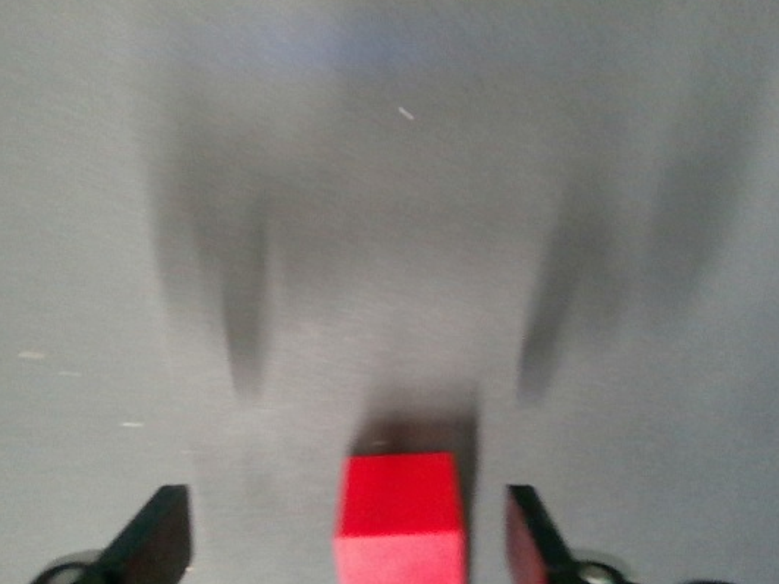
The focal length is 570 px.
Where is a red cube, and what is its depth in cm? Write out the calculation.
Pixel: (401, 527)
Edges: (334, 540), (463, 535)
Size in pixels = √((463 - 334)² + (540 - 535)²) = 129 px
Physical size ≈ 3.5 cm
Distance from the camera = focal length · physical size / size in pixels = 570 · 3.5 / 129 = 15.5 cm
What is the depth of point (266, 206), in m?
0.151
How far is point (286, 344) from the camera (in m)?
0.167
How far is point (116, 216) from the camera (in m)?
0.153
